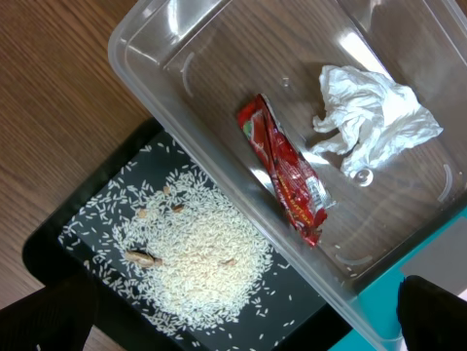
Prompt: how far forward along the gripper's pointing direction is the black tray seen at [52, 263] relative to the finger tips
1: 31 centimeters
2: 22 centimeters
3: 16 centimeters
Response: 3

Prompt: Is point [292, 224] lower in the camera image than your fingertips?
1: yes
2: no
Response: 2

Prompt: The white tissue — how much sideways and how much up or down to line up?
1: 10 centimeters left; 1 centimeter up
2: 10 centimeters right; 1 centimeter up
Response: 2

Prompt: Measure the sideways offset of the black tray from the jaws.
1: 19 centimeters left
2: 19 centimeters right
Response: 1

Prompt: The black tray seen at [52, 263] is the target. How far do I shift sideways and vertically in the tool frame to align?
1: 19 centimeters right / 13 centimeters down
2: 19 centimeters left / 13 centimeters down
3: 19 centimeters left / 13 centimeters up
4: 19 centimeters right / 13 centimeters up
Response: 2

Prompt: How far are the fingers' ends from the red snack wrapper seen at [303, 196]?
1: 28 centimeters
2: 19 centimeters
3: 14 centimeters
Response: 2

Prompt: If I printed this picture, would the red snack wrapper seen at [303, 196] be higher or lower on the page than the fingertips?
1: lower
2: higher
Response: 2

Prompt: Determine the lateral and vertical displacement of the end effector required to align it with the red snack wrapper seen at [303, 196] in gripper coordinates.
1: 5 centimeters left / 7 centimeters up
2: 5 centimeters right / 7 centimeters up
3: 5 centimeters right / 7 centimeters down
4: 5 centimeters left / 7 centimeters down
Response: 3

